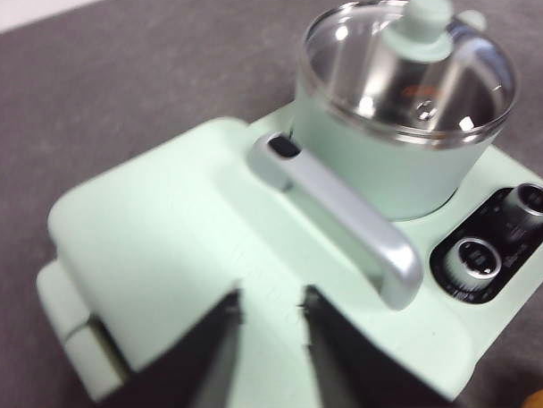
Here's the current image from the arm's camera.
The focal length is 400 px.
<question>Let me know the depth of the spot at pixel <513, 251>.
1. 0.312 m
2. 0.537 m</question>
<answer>1. 0.312 m</answer>
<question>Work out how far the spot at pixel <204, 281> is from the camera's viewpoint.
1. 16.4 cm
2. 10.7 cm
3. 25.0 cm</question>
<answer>3. 25.0 cm</answer>
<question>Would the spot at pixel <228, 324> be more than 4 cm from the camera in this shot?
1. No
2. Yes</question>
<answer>2. Yes</answer>
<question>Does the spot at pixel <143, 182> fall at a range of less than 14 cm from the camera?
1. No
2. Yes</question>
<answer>1. No</answer>
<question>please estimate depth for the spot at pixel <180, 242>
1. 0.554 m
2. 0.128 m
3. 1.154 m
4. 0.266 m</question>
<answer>4. 0.266 m</answer>
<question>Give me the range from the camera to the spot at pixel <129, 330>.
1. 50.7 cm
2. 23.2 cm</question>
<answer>2. 23.2 cm</answer>
